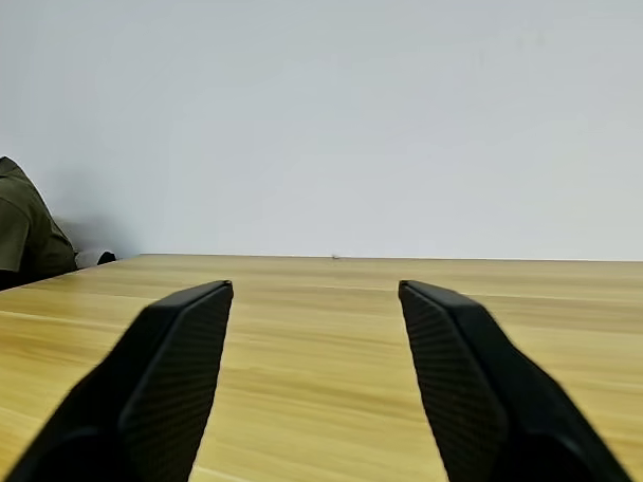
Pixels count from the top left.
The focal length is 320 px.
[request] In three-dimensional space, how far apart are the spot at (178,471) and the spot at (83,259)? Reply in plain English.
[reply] A straight line from the spot at (178,471) to the spot at (83,259) would be 1102 millimetres long.
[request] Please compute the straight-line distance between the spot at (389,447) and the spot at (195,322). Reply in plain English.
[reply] The segment joining the spot at (389,447) and the spot at (195,322) has a length of 235 millimetres.
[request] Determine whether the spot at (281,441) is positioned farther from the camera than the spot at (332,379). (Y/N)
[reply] N.
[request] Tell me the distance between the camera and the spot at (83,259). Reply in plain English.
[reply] The picture puts the spot at (83,259) at a depth of 938 millimetres.
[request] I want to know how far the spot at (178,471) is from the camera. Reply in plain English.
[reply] From the viewpoint of this photo, the spot at (178,471) is 64 millimetres away.
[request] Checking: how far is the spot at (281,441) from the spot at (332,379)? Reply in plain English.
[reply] The Euclidean distance from the spot at (281,441) to the spot at (332,379) measures 88 millimetres.
